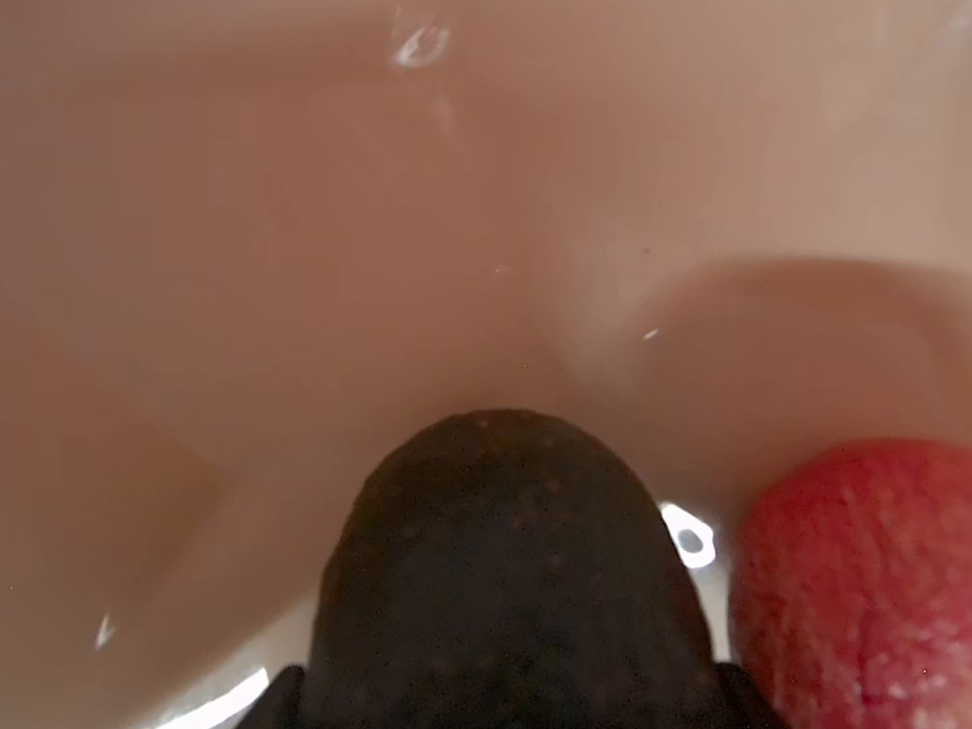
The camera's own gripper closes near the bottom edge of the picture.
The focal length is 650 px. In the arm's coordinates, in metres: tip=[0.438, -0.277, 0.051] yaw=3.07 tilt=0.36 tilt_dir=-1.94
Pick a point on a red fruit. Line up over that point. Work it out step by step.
Red fruit: at (969, 633)
Where the gripper would land: (494, 715)
Offset right in the image ≈ 0.066 m
Offset up in the image ≈ 0.014 m
Image right, in the arm's axes = (cos(yaw), sin(yaw)) = (cos(3.07), sin(3.07)) = (-0.997, 0.072)
Image up, in the arm's axes = (-sin(yaw), cos(yaw)) = (-0.072, -0.997)
Move = offset right · image right + offset up · image up = 0.066 · (-0.997, 0.072) + 0.014 · (-0.072, -0.997) = (-0.067, -0.009) m
Goal = tip + move = (0.438, -0.277) + (-0.067, -0.009) = (0.371, -0.286) m
Distance to move = √((-0.067)² + (-0.009)²) = 0.068 m
Lined up already (within 0.02 m)? 0.068 ≥ 0.02, so no
